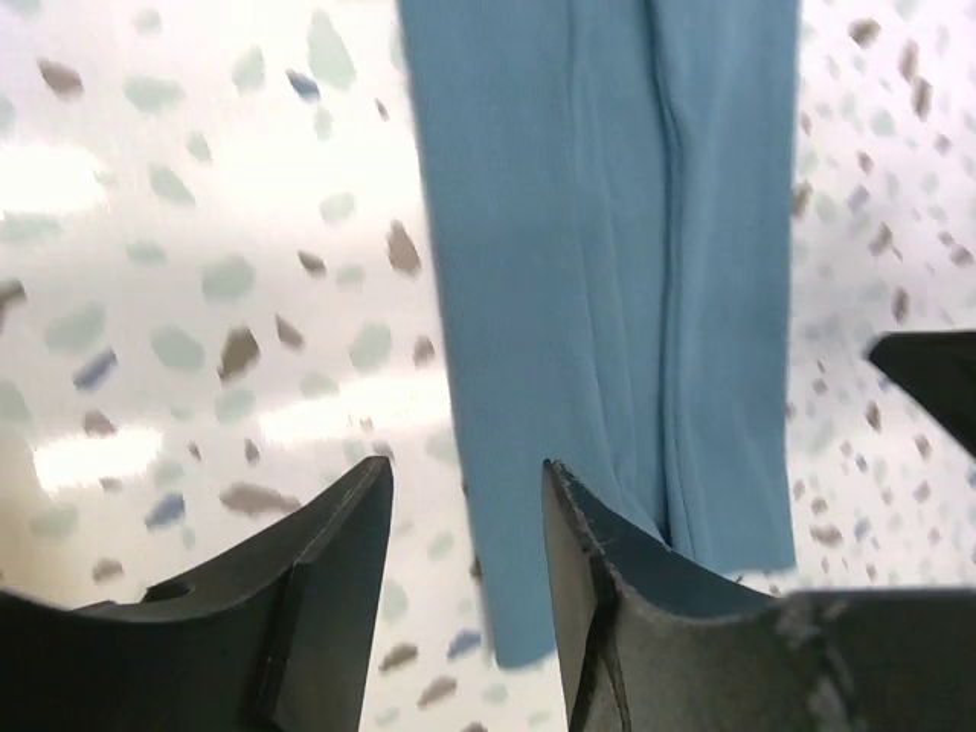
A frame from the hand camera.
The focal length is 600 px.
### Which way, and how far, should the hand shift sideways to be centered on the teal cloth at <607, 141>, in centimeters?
Right by 5.8 cm

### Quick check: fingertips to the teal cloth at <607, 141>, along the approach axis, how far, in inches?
6.7 in

